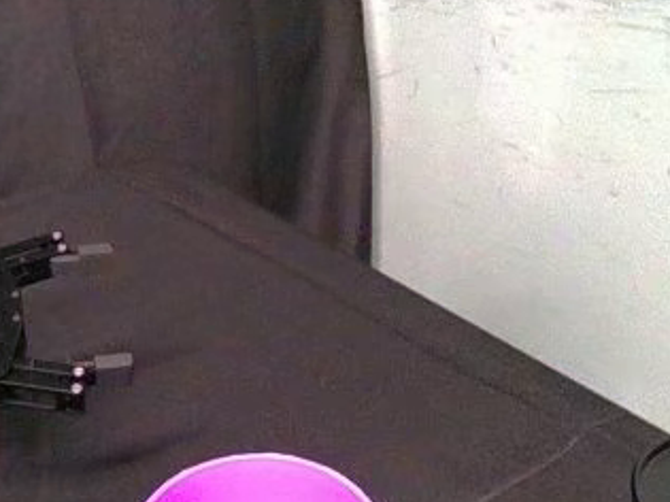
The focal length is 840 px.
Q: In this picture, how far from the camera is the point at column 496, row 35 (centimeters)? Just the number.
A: 89.6
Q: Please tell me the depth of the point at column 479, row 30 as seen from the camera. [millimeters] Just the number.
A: 913
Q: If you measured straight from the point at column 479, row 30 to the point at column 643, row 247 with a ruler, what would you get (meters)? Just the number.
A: 0.276
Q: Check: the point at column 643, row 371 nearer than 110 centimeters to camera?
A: yes
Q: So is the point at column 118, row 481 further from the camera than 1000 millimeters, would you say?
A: no
